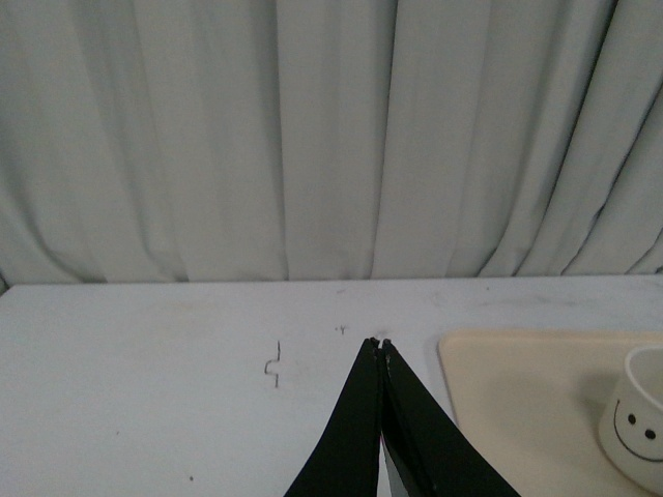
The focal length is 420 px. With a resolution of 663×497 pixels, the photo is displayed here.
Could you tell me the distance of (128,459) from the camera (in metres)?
0.361

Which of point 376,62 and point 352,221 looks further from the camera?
point 352,221

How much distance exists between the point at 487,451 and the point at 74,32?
0.555 meters

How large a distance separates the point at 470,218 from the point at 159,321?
1.415 feet

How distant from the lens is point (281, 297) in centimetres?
57.8

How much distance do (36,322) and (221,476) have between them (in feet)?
1.164

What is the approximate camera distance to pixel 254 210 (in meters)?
0.529

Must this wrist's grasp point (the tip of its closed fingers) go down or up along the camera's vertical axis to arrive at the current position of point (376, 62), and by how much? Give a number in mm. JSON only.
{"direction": "up", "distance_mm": 223}

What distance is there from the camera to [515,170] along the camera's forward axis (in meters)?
0.516

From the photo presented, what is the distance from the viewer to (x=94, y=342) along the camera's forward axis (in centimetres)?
49.8

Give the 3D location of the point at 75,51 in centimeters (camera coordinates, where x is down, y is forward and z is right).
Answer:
(-20.3, 40.9, -25.6)

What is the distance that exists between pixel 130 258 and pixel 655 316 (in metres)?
0.717

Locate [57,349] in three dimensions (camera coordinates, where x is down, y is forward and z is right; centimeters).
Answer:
(11.2, 48.5, -32.4)

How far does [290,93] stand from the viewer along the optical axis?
0.441 meters

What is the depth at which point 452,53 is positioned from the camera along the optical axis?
16.75 inches

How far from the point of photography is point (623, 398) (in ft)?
1.110

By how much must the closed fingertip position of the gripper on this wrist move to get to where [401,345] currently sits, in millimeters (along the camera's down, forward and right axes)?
(87, 393, 75)

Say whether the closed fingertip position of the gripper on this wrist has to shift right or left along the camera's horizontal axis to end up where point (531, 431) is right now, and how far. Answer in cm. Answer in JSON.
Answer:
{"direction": "right", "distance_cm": 17.9}

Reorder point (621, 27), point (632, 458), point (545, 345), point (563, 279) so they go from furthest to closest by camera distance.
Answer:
point (563, 279), point (545, 345), point (621, 27), point (632, 458)

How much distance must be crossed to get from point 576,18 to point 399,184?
0.797 ft

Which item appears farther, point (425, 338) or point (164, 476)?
point (425, 338)

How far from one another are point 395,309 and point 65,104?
0.454 metres

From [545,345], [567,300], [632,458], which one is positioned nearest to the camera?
[632,458]

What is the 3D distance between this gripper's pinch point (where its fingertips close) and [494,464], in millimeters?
328

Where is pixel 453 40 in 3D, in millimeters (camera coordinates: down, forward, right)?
(-218, 419, 125)

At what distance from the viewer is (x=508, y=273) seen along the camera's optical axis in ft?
2.039

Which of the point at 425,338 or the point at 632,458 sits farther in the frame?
the point at 425,338
